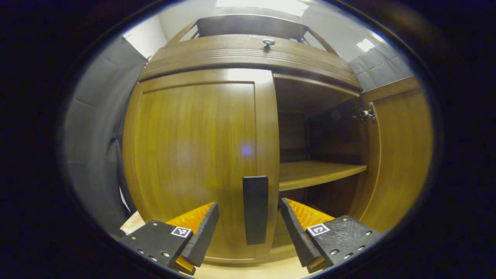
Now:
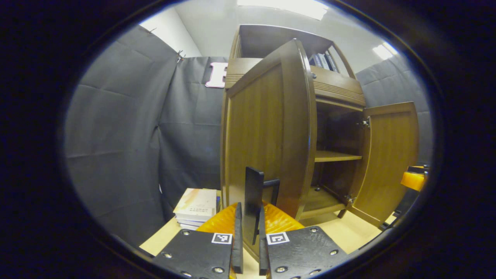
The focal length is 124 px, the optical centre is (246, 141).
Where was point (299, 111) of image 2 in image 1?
moved
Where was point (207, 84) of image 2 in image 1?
hidden
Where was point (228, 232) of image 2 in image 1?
on the gripper
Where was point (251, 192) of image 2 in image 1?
moved
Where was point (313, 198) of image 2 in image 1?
hidden
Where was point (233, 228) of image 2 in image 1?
on the gripper
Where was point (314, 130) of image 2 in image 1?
moved
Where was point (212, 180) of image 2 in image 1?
hidden
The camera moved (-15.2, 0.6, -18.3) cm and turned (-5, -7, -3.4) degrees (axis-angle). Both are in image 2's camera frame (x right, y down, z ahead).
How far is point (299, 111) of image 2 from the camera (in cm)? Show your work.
Match in image 1: it moved, so can't triangulate
Estimated depth ≈ 11.7 cm
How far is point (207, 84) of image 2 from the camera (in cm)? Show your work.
Match in image 1: hidden, so can't triangulate
Estimated depth ≈ 97.9 cm
